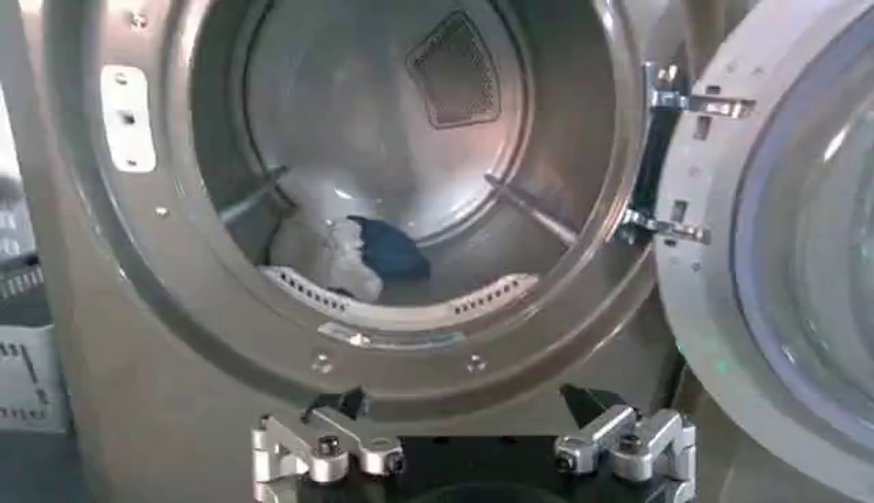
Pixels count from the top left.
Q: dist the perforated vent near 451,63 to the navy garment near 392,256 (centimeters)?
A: roughly 3.7 centimeters
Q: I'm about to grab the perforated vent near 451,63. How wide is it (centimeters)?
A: About 1.4 centimeters.
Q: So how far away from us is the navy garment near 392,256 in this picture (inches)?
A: Roughly 3.1 inches.
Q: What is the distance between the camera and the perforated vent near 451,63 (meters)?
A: The camera is 0.083 meters from the perforated vent near 451,63.
